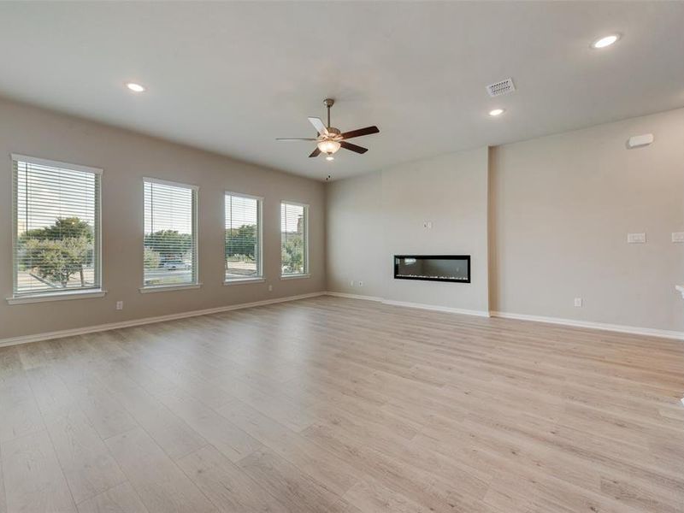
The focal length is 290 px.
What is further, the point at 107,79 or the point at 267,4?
the point at 107,79

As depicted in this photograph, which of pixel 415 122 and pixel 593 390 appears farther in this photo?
pixel 415 122

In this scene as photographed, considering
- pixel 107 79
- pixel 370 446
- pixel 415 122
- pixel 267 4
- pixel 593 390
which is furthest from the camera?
pixel 415 122

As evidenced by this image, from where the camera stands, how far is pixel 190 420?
6.61ft

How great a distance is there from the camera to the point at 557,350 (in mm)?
3597

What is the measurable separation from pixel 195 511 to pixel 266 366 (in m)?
1.72

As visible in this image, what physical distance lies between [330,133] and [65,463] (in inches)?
138

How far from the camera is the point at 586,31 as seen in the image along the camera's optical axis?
8.46 ft

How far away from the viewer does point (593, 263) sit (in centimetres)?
461

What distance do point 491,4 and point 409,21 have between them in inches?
23.1

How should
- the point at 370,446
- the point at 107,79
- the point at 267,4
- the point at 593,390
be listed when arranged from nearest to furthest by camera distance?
the point at 370,446, the point at 267,4, the point at 593,390, the point at 107,79

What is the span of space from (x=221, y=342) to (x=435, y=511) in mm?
3131

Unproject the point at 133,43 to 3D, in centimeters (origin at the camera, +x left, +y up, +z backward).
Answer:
(187, 191, -255)

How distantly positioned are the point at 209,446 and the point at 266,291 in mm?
4925

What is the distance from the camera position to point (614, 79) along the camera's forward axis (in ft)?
10.9

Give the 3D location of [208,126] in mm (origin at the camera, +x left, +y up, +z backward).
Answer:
(2014, 1932, -4307)

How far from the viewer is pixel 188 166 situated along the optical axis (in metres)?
5.16

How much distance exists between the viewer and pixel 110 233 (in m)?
4.27

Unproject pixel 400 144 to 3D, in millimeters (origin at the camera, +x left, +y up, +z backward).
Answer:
(-1006, 1963, -5242)

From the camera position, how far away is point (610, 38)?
2659 millimetres

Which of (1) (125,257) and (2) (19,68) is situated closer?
(2) (19,68)

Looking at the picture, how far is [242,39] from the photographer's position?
8.35 ft

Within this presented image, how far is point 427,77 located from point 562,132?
2.99 metres
